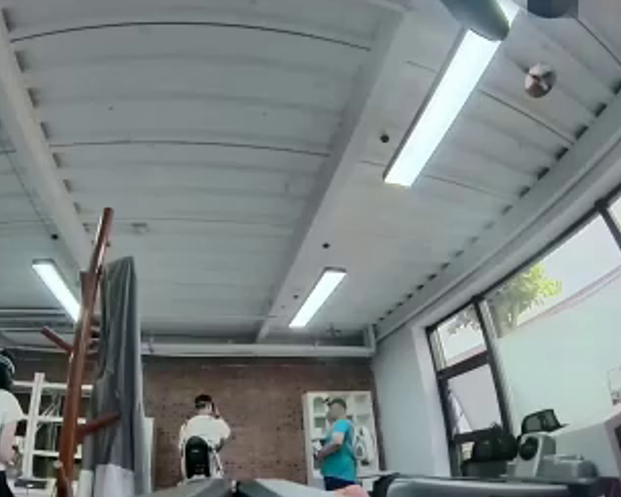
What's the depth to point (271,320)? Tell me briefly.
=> About 393 centimeters.
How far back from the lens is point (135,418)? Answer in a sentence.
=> It's roughly 48 centimeters from the lens.
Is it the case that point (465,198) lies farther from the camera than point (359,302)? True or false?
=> False
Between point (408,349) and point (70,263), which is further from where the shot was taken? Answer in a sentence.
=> The more distant is point (408,349).
